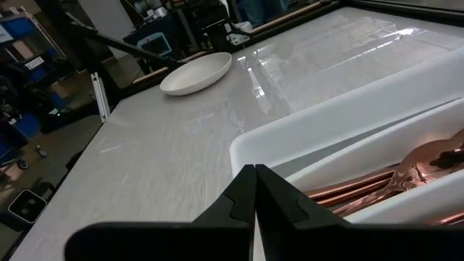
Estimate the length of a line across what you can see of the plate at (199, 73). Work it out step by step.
Actual span ~ 18.6 cm
Opposite edges: (162, 90), (231, 59)
Apparent span = sqrt((231 - 162)**2 + (90 - 59)**2) = 76 px
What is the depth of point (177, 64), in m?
0.69
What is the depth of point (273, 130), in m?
0.26
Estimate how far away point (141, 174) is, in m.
0.36
